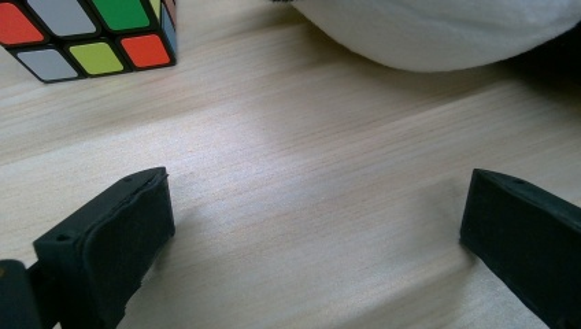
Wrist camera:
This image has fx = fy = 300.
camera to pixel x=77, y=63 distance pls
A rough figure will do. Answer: 12cm, roughly.
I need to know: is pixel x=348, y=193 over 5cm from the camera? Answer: Yes
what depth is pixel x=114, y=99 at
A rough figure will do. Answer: I'd estimate 12cm.
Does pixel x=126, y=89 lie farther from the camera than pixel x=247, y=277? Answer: Yes
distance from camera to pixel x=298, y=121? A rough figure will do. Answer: Depth: 12cm.
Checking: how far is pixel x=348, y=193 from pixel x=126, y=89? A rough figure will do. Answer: I get 10cm.
